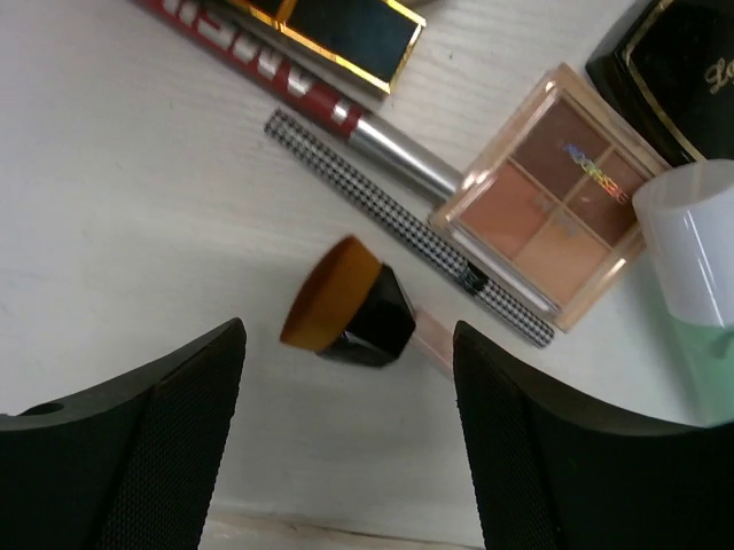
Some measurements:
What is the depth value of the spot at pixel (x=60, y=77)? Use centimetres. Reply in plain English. The spot at pixel (x=60, y=77) appears at a camera distance of 14.6cm.
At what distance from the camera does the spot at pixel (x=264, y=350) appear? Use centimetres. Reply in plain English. The distance between the lens and the spot at pixel (x=264, y=350) is 17.3cm.
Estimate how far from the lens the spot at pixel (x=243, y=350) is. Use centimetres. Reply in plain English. From the lens, the spot at pixel (x=243, y=350) is about 14.8cm away.
